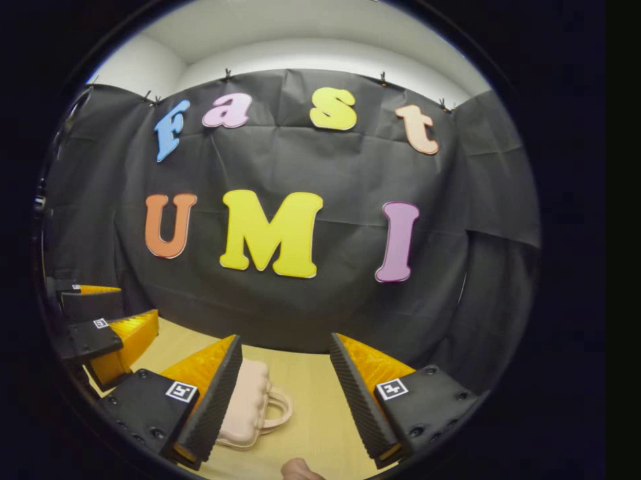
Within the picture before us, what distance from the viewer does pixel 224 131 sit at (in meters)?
0.735

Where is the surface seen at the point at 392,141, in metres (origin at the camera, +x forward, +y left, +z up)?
(0.747, -0.295, 0.434)

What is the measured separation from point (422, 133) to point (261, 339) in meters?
1.176

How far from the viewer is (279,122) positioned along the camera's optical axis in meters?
0.747

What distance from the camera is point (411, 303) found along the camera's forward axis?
77.5cm

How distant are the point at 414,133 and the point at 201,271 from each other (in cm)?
107.7

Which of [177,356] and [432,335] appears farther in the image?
[432,335]

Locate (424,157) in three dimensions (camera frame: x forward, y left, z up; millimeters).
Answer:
(751, -423, 374)

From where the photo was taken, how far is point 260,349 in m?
0.742

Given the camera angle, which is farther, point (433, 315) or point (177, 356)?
point (433, 315)

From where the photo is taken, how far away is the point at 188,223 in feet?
2.520

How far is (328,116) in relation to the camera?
2.438 ft

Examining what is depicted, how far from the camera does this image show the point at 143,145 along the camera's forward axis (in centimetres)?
76.3

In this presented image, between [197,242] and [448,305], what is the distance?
108.3 centimetres

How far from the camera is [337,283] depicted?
0.758 metres

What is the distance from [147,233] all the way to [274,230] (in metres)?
0.626

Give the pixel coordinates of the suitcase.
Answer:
(248,407)
